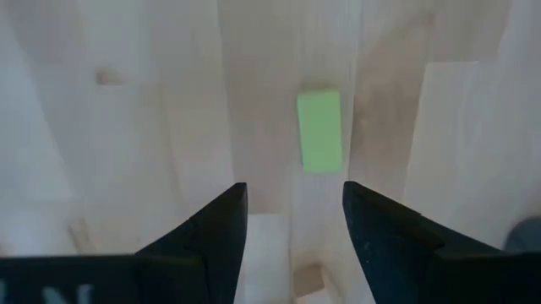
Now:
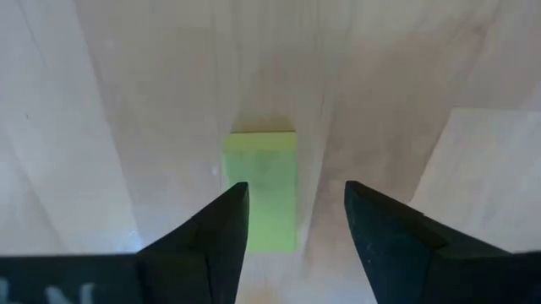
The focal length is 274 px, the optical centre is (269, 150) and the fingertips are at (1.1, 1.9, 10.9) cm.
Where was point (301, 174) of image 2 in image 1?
[341, 117]
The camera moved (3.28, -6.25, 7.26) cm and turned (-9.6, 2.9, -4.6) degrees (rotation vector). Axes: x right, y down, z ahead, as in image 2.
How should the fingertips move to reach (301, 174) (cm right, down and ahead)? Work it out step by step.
In image 1: (341, 117)
Lens distortion: small
Without the rotation = (341, 117) rotated by (9.6, -2.9, 4.6) degrees = (333, 75)
Parallax in y = 75 - 174 = -99 px
Pixels from centre = 75 - 150 = -75 px
Depth = (focal length * move down - pixels from centre * move ahead) / parallax = (274 * (-6.25) - (-75) * 7.26) / (-99) = (-1712.5 - (-544.5)) / (-99) = -1168 / (-99) = 11.8 cm
Right of the camera = (x - centre x) * depth / focal length = (301 - 269) * 11.8 / 274 = 1.4 cm
Down from the camera = (y - centre y) * depth / focal length = (174 - 150) * 11.8 / 274 = 1.0 cm
From the fingertips = (right, down, depth) - fingertips = (1.4, 1.0, 11.8) - (1.1, 1.9, 10.9) = (0.3, -0.9, 0.9) cm
If I closed now, would that point be between the fingertips? maybe
